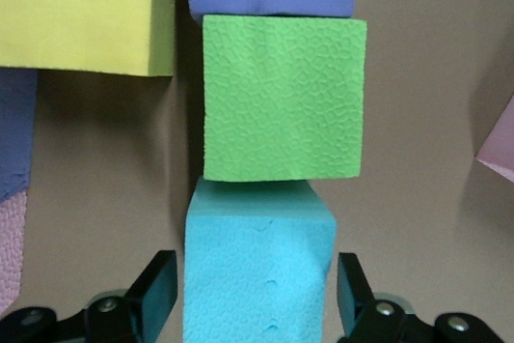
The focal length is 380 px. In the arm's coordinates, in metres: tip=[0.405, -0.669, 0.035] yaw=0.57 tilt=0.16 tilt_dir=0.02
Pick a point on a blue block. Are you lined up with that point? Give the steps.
Blue block: pixel (257, 267)
Spot straight below the gripper: (257, 279)
Offset right in the image ≈ -0.001 m
Offset up in the image ≈ 0.021 m
Image right, in the arm's axes = (cos(yaw), sin(yaw)) = (cos(0.57), sin(0.57)) = (0.842, 0.540)
Image up, in the arm's axes = (-sin(yaw), cos(yaw)) = (-0.540, 0.842)
Move = offset right · image right + offset up · image up = -0.001 · (0.842, 0.540) + 0.021 · (-0.540, 0.842) = (-0.012, 0.017) m
Goal = tip + move = (0.405, -0.669) + (-0.012, 0.017) = (0.393, -0.652) m
Length of the move = √((-0.012)² + 0.017²) = 0.021 m
Lined up (within 0.02 m)? 0.021 ≥ 0.02, so no
